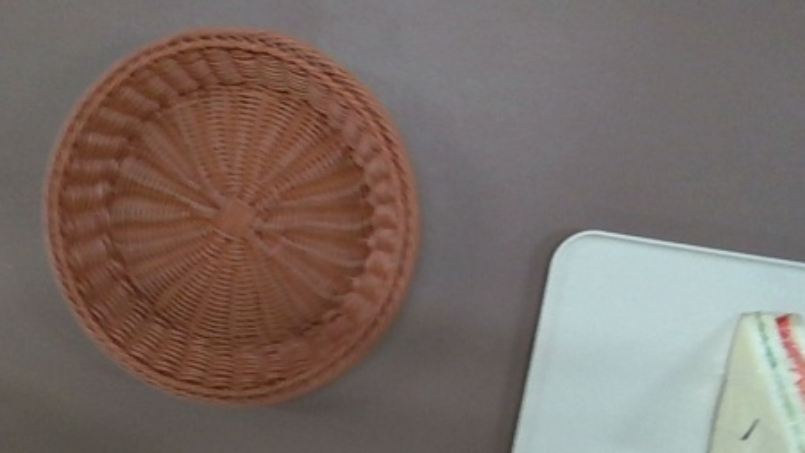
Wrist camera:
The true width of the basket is 11 inches.
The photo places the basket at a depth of 23 inches.
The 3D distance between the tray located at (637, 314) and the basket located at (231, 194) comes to 14 inches.
